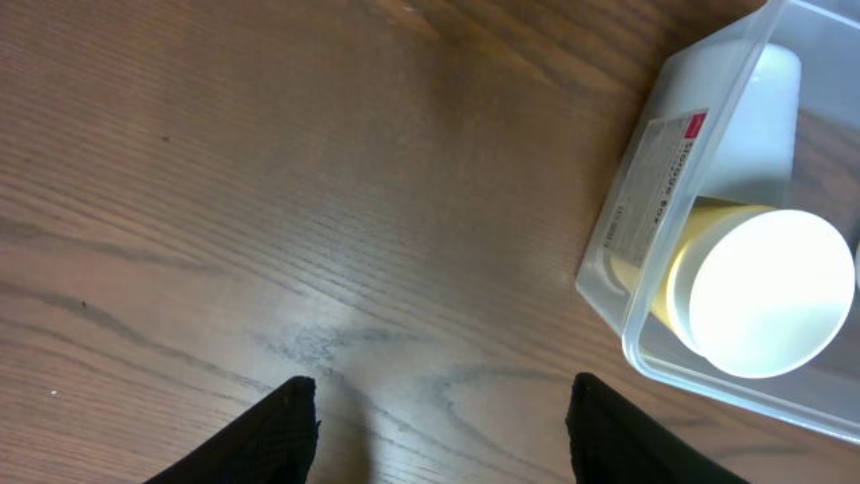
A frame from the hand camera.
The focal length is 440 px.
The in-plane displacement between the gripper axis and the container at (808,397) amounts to 20.8 centimetres to the right and 11.0 centimetres down.
